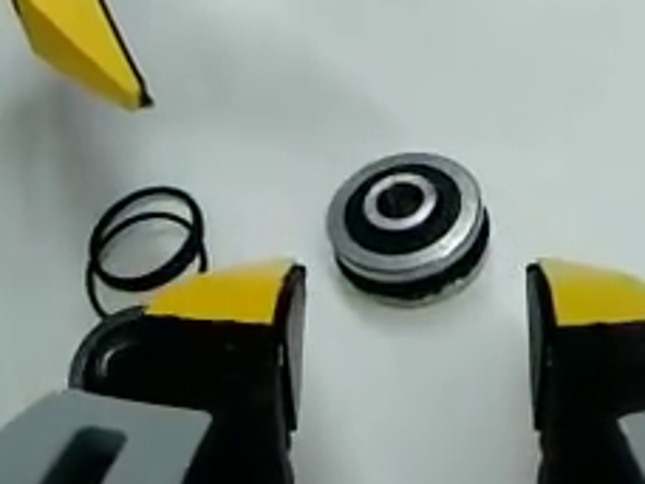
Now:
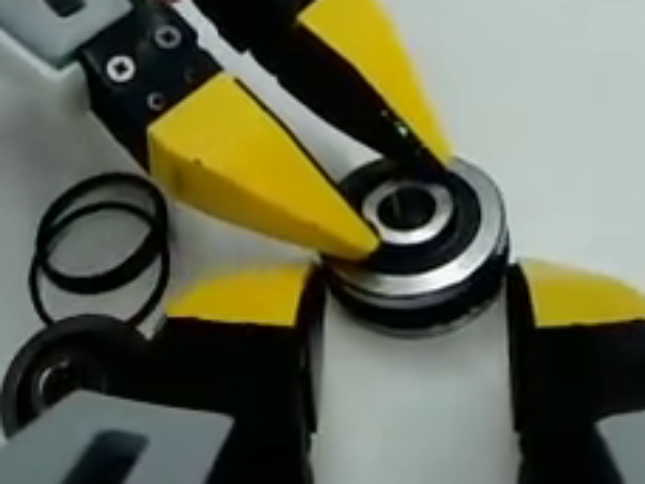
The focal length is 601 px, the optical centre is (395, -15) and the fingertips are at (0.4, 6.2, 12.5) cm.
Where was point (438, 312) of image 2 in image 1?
[430, 284]
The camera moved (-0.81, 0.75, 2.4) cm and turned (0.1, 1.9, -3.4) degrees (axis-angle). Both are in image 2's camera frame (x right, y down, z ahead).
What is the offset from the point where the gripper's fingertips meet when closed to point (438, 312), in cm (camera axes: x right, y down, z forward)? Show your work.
Match in image 1: (430, 284)
Lens distortion: large, but it has little effect on this depth
Without the rotation = (430, 284) rotated by (-0.1, -1.9, 3.4) degrees = (392, 286)
Shift in x = 392 - 438 = -46 px
Pixels from centre = 392 - 395 = -3 px
Depth = (focal length * move right - pixels from centre * move ahead) / shift = (601 * (-0.81) - (-3) * 2.4) / (-46) = (-486.81 - (-7.2)) / (-46) = -479.61 / (-46) = 10.4 cm
Right of the camera ≈ 0.8 cm
Down from the camera ≈ 6.3 cm
Offset = (right, down, depth) - fingertips = (0.8, 6.3, 10.4) - (0.4, 6.2, 12.5) = (0.4, 0.1, -2.1) cm
Would closing now pinch that exact spot? yes
